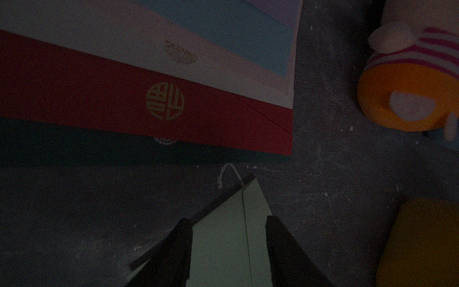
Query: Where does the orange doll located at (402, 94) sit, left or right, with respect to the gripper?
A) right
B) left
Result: A
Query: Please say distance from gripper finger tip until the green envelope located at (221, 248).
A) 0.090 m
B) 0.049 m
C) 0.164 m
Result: B
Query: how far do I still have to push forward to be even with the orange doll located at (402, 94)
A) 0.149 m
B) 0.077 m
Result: B
